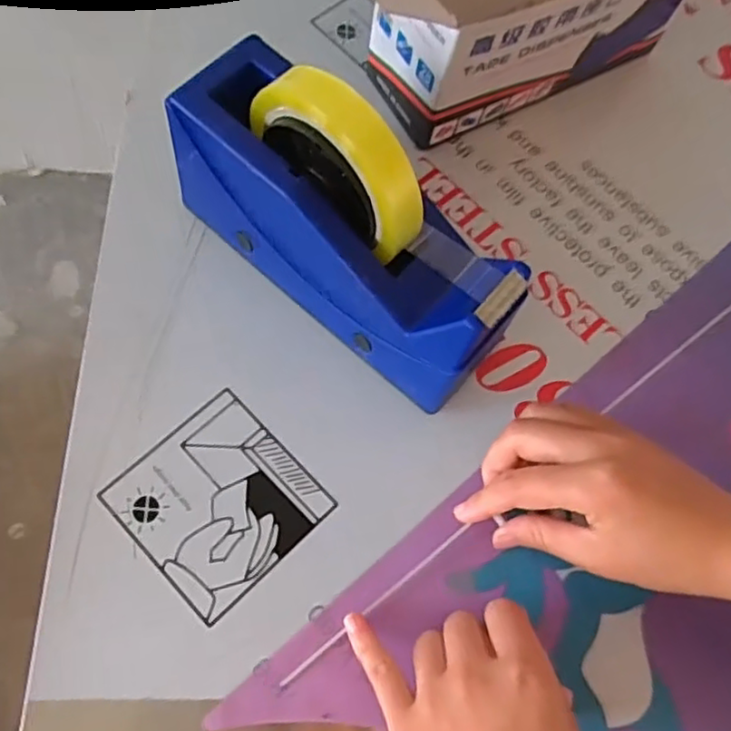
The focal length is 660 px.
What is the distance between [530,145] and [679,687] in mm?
345

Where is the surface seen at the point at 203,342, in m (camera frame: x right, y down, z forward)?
(-0.094, -0.013, 0.384)

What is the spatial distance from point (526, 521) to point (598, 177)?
249 millimetres

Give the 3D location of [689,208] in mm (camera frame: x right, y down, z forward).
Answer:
(224, -109, 454)

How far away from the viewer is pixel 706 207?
1.502 ft

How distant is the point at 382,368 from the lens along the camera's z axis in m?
0.376

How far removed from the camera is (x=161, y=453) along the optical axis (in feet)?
1.191

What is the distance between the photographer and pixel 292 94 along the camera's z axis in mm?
302

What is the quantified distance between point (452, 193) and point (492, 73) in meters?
0.076

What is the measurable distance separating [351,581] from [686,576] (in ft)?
0.538

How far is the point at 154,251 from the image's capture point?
1.306ft

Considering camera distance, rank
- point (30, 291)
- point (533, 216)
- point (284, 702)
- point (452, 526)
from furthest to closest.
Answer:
point (30, 291) → point (533, 216) → point (452, 526) → point (284, 702)

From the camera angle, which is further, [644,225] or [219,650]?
[644,225]

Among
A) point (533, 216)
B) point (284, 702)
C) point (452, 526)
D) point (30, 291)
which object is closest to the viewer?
point (284, 702)

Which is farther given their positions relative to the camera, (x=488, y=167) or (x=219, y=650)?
(x=488, y=167)

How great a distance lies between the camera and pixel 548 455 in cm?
33.0

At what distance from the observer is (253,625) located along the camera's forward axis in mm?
339

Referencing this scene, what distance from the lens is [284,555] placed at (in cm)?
35.3

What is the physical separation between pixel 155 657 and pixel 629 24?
0.487 metres

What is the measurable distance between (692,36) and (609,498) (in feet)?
1.335

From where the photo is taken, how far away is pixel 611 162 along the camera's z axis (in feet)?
1.503

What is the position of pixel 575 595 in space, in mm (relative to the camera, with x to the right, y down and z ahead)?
(112, 122, 350)
